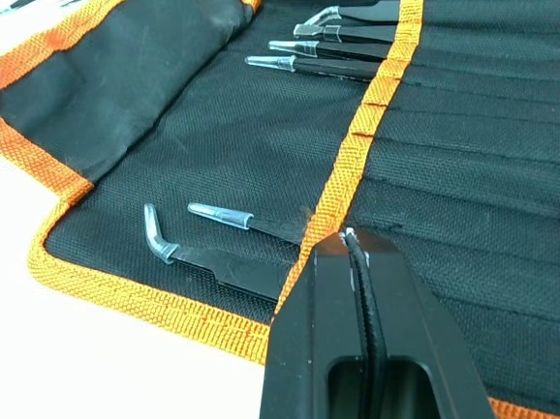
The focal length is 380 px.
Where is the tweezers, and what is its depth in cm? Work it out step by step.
Pixel: (334, 33)
Edges: (294, 33), (394, 34)
Apparent span = sqrt((394 - 294)**2 + (34 - 33)**2) = 100 px
Physical span ~ 4.4 cm
Depth = focal length * physical span / apparent span = 380 * 4.4 / 100 = 16.7 cm
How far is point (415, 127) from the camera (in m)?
0.122
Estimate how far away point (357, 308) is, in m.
0.066
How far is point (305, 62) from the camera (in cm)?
15.0
